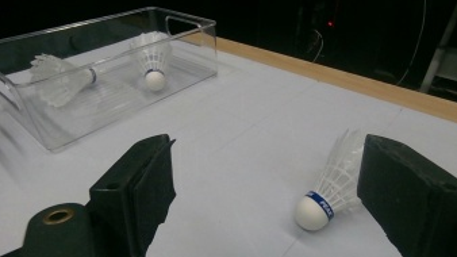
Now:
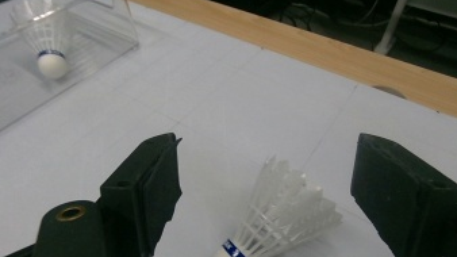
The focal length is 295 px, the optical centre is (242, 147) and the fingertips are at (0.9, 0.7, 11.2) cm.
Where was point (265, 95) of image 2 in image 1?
[324, 110]
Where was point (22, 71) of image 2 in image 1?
[127, 86]
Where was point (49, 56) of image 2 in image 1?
[155, 72]
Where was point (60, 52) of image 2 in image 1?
[162, 71]
